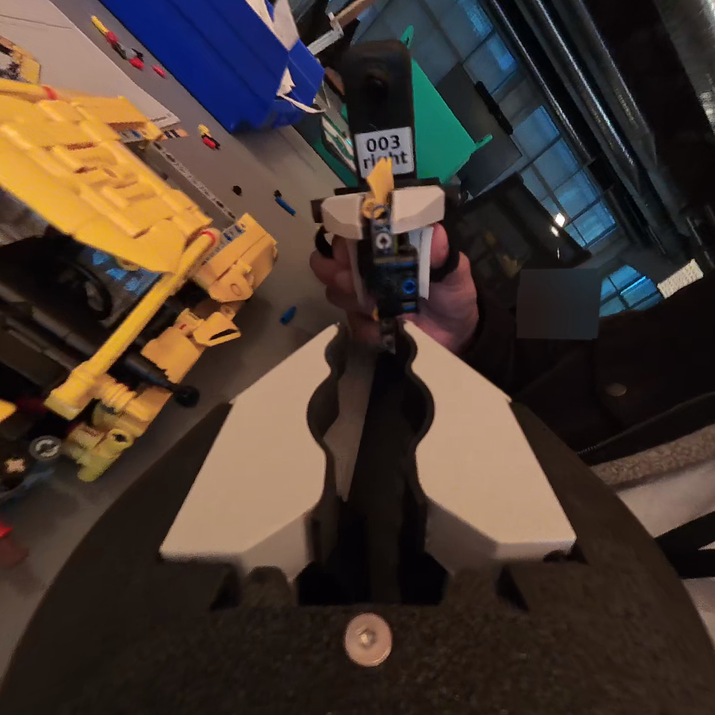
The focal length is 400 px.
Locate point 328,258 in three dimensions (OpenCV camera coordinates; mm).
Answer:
(-17, -60, 245)

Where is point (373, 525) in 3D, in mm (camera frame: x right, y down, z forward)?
(9, 87, 206)

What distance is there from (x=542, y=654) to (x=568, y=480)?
0.113 ft

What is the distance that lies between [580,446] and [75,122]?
356mm

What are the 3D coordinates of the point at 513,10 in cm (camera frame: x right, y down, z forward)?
(196.3, -432.1, 492.6)

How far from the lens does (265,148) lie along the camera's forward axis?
0.501m

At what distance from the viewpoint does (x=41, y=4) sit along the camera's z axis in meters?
0.308

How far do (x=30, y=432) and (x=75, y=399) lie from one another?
0.031 m

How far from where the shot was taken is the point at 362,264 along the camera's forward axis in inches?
8.10

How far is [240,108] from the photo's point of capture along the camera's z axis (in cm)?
42.2

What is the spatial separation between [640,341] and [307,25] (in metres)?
3.201

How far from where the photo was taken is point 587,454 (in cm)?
30.0

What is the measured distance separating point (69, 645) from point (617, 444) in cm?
33.7

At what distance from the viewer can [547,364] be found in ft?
1.282

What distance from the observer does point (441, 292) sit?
0.910 ft

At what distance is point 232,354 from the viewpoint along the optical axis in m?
0.232

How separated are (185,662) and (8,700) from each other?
2.2 centimetres

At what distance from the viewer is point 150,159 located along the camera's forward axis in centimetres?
21.9
